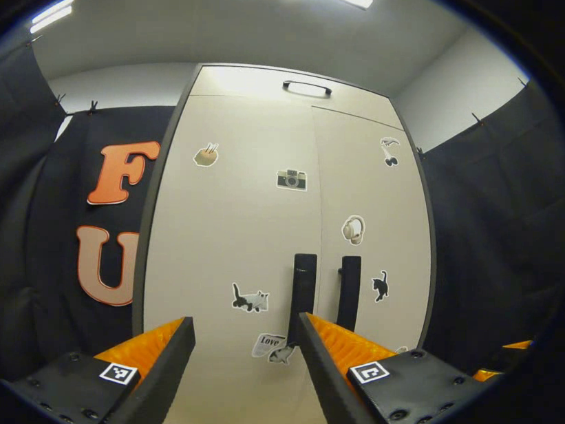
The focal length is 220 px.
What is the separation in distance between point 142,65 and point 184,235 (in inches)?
95.60

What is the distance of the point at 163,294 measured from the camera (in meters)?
0.25

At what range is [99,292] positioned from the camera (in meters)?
0.53

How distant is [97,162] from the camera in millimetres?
665

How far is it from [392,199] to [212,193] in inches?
12.52

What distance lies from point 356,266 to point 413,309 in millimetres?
184

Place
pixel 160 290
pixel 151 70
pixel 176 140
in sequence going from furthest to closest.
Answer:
1. pixel 151 70
2. pixel 176 140
3. pixel 160 290

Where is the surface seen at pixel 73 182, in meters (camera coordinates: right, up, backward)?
(-0.845, 0.151, -0.593)

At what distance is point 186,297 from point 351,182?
0.33 metres

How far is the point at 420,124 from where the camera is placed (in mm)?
1477

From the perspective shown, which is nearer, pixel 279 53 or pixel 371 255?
pixel 371 255

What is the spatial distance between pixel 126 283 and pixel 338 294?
68.5 cm

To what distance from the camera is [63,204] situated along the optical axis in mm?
544

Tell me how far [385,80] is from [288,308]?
218.7cm

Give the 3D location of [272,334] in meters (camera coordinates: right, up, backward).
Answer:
(-0.007, -0.194, -0.264)

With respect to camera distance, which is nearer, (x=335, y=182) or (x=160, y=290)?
(x=160, y=290)

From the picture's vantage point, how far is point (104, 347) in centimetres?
48.8

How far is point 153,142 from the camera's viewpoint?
30.69 inches

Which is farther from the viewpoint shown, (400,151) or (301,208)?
(400,151)

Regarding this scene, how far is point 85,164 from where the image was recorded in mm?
642

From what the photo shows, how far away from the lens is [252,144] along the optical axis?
35.3cm

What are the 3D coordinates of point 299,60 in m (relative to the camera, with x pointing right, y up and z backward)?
(0.231, 1.528, -1.534)

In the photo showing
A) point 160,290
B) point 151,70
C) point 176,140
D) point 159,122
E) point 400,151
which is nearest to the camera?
point 160,290
